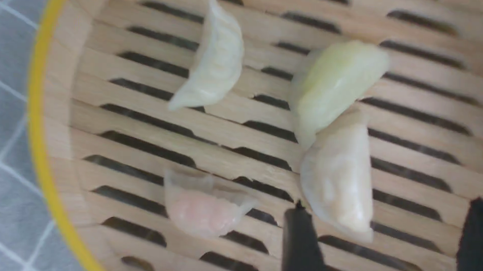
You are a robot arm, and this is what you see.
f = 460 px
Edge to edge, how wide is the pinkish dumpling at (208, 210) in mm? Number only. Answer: 37
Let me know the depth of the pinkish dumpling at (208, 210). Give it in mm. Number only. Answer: 205
